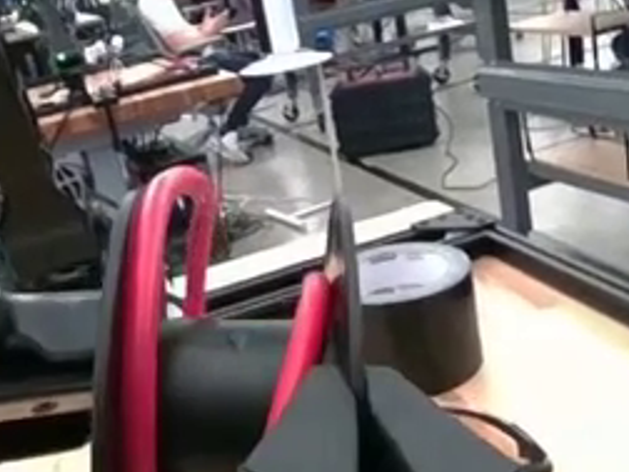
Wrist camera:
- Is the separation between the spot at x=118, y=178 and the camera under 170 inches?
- Yes.
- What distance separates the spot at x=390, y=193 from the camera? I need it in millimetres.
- 3531 millimetres.
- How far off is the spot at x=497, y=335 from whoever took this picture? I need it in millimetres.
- 602 millimetres.
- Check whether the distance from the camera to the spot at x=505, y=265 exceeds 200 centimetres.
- No.
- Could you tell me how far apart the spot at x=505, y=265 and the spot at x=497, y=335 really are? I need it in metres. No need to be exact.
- 0.13 metres.
